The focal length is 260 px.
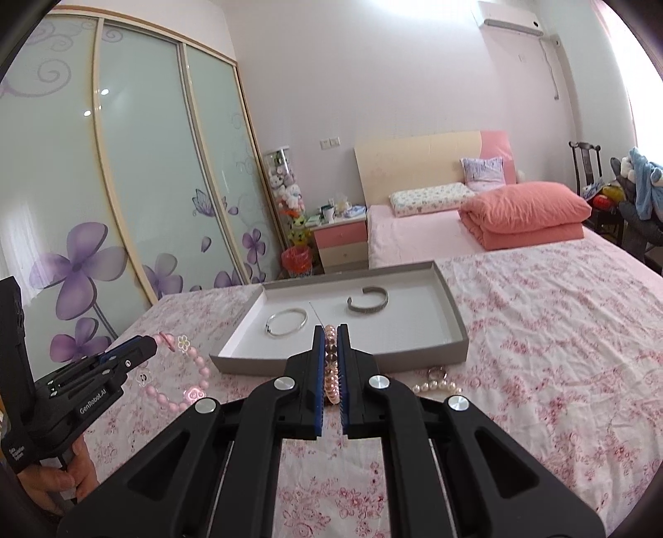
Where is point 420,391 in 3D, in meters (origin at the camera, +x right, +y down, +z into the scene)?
(0.092, 0.127, 0.230)

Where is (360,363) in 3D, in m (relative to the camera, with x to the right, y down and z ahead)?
(0.011, 0.036, 0.091)

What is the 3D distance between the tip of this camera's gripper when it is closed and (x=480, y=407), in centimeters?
18.1

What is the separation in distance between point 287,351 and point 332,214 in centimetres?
188.9

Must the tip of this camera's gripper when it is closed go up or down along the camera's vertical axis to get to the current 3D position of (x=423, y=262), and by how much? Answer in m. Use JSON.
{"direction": "up", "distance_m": 0.047}

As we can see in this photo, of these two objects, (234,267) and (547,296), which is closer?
(547,296)

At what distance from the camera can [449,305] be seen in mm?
317

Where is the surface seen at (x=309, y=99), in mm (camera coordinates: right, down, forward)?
(-196, -1521, 1939)

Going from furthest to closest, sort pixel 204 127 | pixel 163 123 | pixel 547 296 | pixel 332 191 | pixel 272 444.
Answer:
1. pixel 332 191
2. pixel 204 127
3. pixel 163 123
4. pixel 547 296
5. pixel 272 444

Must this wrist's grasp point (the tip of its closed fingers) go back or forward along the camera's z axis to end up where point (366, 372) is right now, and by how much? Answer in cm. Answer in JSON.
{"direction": "back", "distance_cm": 4.3}

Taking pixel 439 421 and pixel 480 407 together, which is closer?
pixel 439 421

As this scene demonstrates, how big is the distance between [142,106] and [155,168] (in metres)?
0.389

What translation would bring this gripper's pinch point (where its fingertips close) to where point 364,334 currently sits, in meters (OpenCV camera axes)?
(0.043, 0.053, 0.207)

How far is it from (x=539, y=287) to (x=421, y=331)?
220 millimetres

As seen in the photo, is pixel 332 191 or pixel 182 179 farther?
pixel 332 191

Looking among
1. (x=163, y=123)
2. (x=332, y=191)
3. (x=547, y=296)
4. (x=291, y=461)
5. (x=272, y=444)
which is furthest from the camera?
(x=332, y=191)

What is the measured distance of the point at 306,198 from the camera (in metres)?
2.337

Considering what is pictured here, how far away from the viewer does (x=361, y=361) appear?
9.2 centimetres

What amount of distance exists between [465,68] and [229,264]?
2.663 metres

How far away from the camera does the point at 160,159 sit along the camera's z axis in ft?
3.533

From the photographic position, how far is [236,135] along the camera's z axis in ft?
6.095

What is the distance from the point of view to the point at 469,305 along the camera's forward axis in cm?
32.9

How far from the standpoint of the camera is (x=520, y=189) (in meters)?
1.025

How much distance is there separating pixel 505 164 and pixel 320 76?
1856 mm

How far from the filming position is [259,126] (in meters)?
2.087

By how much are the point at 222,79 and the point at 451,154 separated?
2.110 m

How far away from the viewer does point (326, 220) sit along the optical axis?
2125mm
